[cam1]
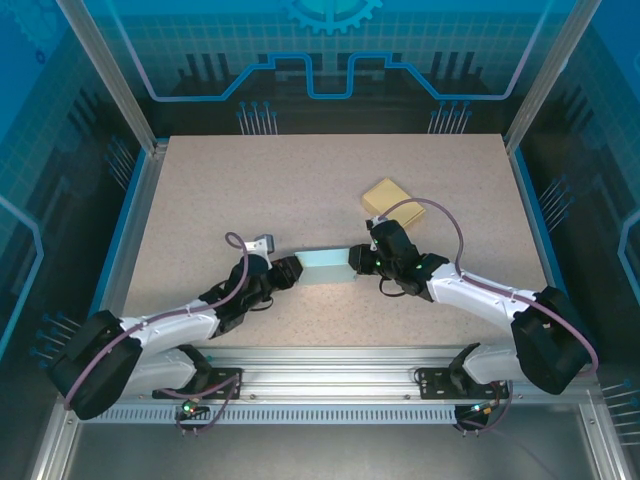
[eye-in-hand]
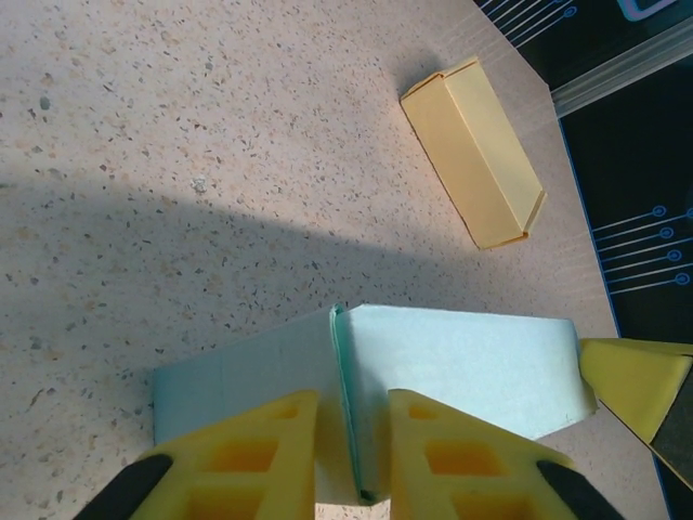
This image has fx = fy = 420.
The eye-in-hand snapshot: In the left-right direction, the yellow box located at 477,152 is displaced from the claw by 9.8 cm to the right.
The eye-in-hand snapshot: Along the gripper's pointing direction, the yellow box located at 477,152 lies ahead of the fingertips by 27.4 cm.
